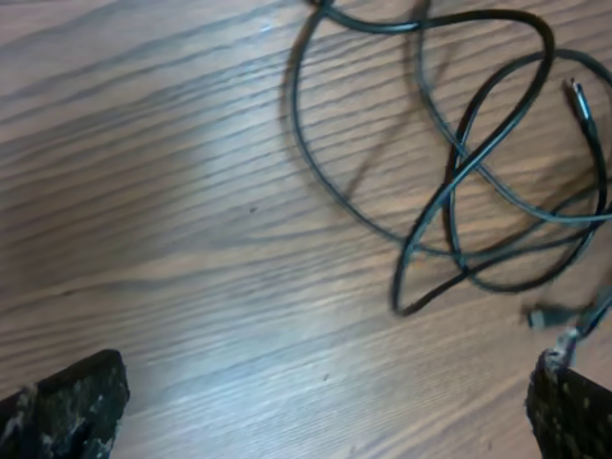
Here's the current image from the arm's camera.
How far from the camera would you say the point at 324,314 is?
A) 251 millimeters B) 549 millimeters C) 115 millimeters
A
how much behind the point at 355,129 is the point at 536,213
A) 43 millimeters B) 81 millimeters C) 22 millimeters D) 154 millimeters
A
Which is at less depth: the point at 597,176 or the point at 163,198?
A) the point at 597,176 B) the point at 163,198
B
Between the point at 51,437 and the point at 453,143, what's closest to the camera?
A) the point at 51,437 B) the point at 453,143
A
I need the actual distance from the point at 51,437 to the point at 163,198, not the on-screen one.
A) 261 millimeters B) 150 millimeters
B
